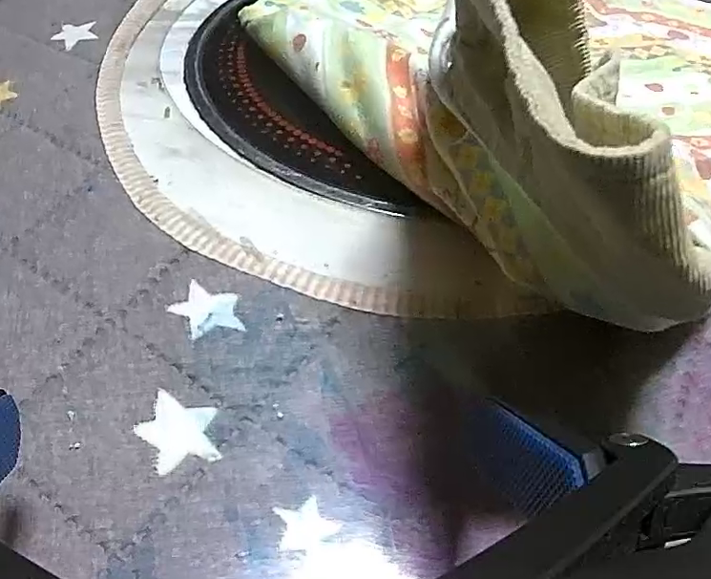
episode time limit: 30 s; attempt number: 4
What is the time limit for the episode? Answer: The episode time limit is 30 seconds.
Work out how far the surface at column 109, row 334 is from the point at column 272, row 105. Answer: 5.3in
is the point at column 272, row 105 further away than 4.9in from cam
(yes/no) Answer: yes
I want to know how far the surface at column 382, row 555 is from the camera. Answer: 6.6in
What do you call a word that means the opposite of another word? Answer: A word with the opposite meaning is called an antonym.
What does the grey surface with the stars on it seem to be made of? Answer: Quilted fabric
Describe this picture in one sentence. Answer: A gripper with blue pads hovers over a grey quilted cloth with white stars, near a round black panel on a white mat that is partly covered by a colourful patterned cloth with a ribbed edge.
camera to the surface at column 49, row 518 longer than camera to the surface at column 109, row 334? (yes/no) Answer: no
